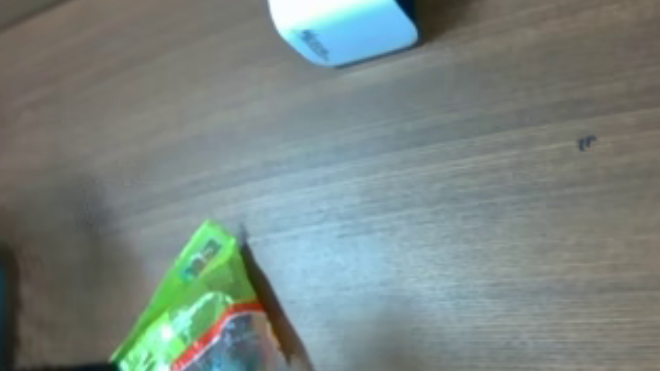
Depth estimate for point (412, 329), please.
16.5 in
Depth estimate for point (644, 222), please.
13.7 in
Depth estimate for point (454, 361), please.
15.6 in
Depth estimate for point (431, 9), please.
18.1 in
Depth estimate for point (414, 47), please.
18.2 in
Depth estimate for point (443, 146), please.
17.0 in
